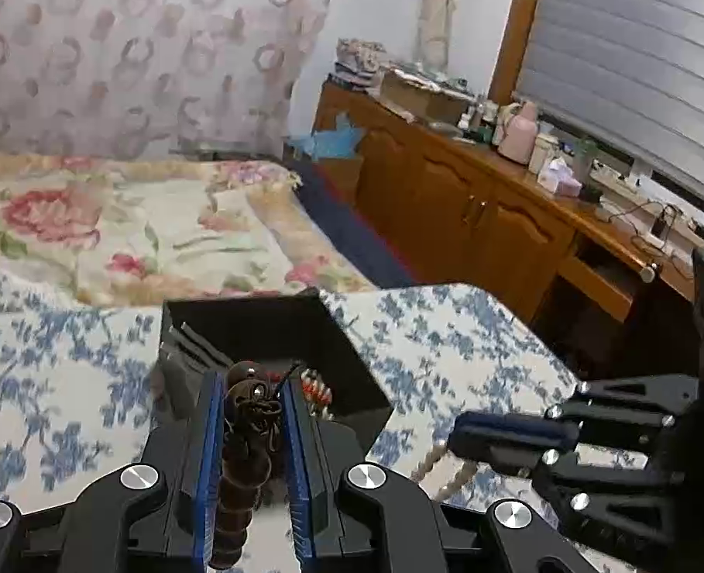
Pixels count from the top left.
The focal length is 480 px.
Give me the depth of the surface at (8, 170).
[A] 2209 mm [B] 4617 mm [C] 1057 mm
C
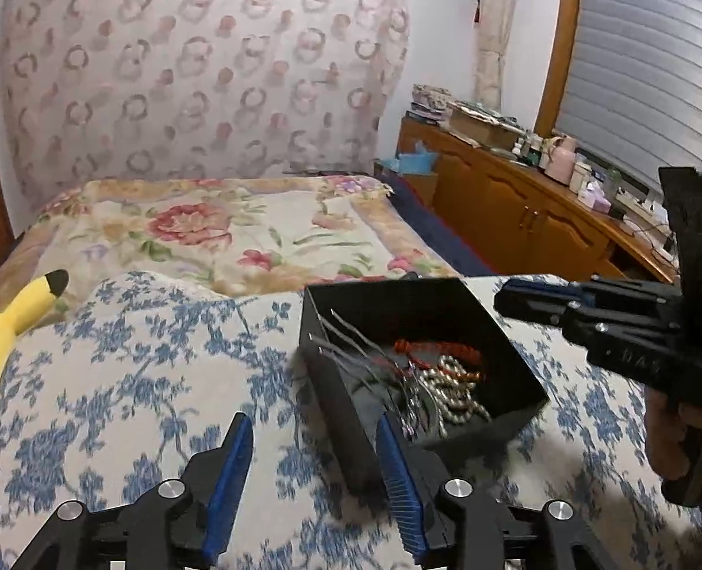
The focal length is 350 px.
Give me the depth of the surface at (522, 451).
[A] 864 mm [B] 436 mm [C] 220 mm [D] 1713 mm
C
